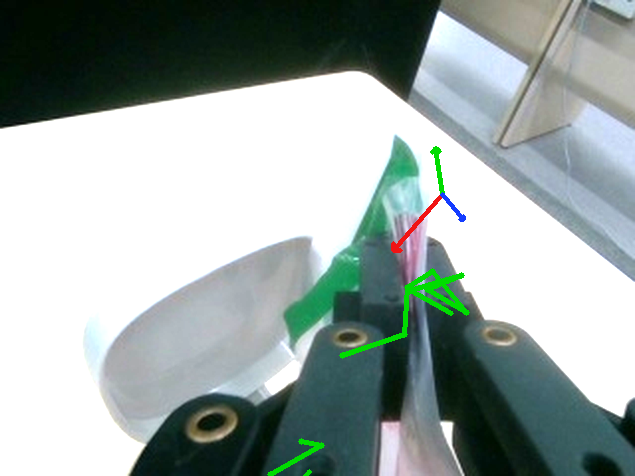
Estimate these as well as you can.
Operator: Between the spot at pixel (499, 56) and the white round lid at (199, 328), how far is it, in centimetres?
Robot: The direct distance between the white round lid at (199, 328) and the spot at pixel (499, 56) works out to 225.8 cm.
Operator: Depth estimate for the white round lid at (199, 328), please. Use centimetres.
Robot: From where the picture was taken, the white round lid at (199, 328) is about 12.8 cm away.
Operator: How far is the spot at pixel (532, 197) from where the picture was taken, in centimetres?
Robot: From the look of it, the spot at pixel (532, 197) is 151.0 cm from the camera.
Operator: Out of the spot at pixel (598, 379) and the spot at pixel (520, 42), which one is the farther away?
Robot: Comparing the spot at pixel (520, 42) and the spot at pixel (598, 379), the more distant object is the spot at pixel (520, 42).
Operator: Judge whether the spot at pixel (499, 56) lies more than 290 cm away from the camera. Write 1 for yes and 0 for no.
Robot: 0
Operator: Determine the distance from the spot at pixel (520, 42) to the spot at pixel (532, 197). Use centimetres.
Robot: Between the spot at pixel (520, 42) and the spot at pixel (532, 197), the distance is 54.7 cm.
